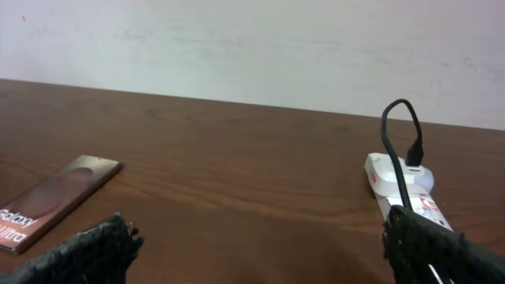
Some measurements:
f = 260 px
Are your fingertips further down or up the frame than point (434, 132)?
Down.
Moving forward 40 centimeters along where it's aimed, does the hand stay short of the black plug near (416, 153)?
No.
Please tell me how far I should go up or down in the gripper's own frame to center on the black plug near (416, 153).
Down by 0.079 meters.
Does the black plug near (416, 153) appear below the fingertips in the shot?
No.
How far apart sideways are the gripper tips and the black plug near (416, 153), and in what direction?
Right by 0.211 meters.
